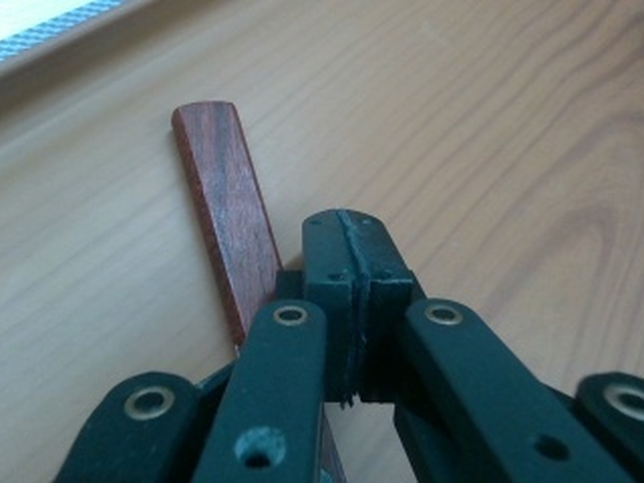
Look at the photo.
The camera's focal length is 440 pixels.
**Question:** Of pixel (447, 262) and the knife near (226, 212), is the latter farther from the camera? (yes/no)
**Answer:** No.

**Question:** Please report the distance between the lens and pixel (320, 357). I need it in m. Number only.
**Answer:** 0.060

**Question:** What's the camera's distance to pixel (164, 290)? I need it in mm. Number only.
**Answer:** 96

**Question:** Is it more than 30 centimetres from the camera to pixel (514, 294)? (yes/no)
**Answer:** No.

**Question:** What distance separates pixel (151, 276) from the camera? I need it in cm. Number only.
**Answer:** 9.6

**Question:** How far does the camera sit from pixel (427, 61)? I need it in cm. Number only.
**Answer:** 15.6

